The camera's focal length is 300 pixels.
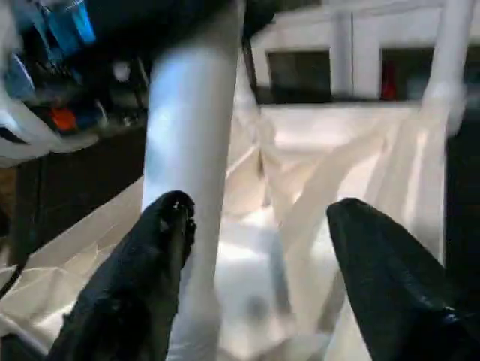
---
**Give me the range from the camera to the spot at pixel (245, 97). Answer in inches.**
The camera is 22.1 in from the spot at pixel (245, 97).

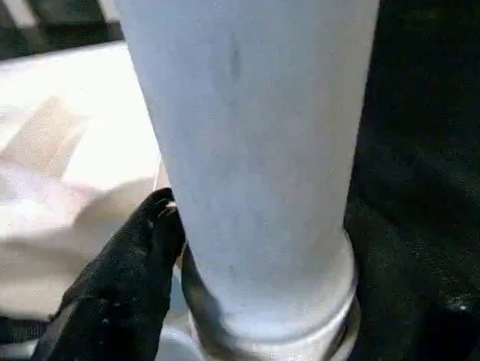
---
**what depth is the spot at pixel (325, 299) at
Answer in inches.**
Estimated at 3.1 in.

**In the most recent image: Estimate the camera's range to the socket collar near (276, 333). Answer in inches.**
Approximately 3.1 in.

